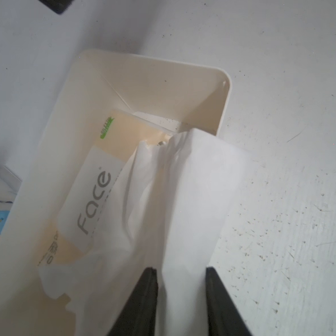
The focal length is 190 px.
(1) I need to center on the tissue pack at pixel (94, 204). Shift left or right?
Solution: left
(2) For the fingers to point straight at the tissue paper at pixel (195, 192), how much horizontal and vertical travel is needed? Measure in m. Digits only. Positive means right and down.
Solution: +0.006, -0.039
(3) After a 0.03 metres push forward along its pointing axis, is the end effector still shy of the tissue pack at pixel (94, 204)? (Y/N)
Solution: Y
(4) distance camera the tissue paper at pixel (195, 192)
Measure in m. Digits only.
Solution: 0.087
